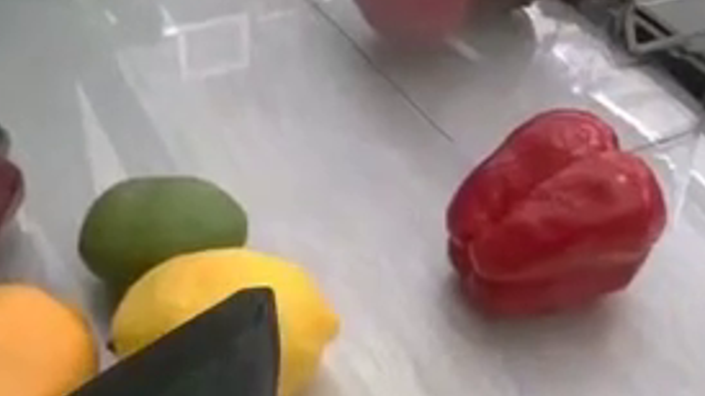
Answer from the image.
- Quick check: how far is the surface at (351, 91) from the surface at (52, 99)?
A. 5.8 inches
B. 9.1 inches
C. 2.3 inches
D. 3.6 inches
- A.
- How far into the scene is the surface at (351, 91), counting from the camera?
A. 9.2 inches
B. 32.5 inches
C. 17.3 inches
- C.
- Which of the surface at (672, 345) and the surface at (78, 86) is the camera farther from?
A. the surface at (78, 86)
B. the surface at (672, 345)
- A.
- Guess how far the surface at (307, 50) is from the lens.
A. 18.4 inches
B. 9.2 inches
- A.
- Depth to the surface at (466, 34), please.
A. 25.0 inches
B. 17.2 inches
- B.
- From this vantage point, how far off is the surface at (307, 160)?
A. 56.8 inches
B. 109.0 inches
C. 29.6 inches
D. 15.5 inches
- D.
